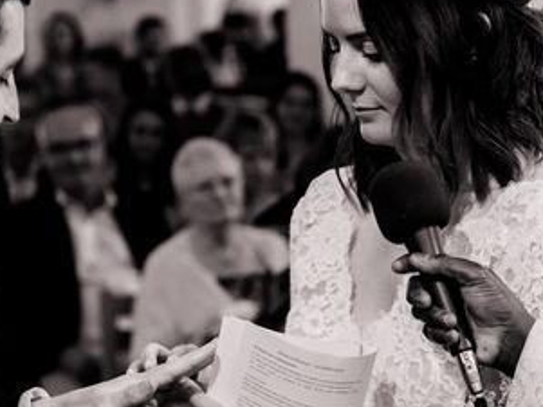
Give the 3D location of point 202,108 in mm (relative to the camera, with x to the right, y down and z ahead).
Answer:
(-344, -477, 8994)

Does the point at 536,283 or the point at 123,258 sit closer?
the point at 536,283

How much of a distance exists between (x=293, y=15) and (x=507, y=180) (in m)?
4.13

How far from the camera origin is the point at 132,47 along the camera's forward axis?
47.9ft

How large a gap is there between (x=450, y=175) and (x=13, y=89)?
2.79 feet

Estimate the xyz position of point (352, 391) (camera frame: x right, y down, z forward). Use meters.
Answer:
(0.12, 0.28, 2.60)

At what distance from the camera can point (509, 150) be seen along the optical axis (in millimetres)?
2796

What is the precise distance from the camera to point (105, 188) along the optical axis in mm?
7518

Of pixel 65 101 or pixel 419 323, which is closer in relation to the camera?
pixel 419 323

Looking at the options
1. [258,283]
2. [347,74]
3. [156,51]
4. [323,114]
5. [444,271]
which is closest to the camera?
[444,271]

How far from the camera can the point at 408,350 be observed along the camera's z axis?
2750 millimetres

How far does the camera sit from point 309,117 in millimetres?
7518

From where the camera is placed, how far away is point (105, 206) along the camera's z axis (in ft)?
24.5

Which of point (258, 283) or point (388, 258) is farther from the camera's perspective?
point (258, 283)

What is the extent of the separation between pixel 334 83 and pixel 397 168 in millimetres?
463

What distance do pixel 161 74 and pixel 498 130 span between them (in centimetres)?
905

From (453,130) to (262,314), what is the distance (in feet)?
7.63

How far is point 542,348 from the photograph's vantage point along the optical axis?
7.75 feet

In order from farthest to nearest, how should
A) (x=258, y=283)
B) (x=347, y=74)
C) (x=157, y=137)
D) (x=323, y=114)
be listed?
(x=157, y=137)
(x=323, y=114)
(x=258, y=283)
(x=347, y=74)

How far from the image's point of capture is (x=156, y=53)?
13.4 m

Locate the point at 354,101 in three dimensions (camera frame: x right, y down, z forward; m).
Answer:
(0.13, -0.16, 2.79)

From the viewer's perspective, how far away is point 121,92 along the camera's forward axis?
40.9ft

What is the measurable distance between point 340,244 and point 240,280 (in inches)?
110
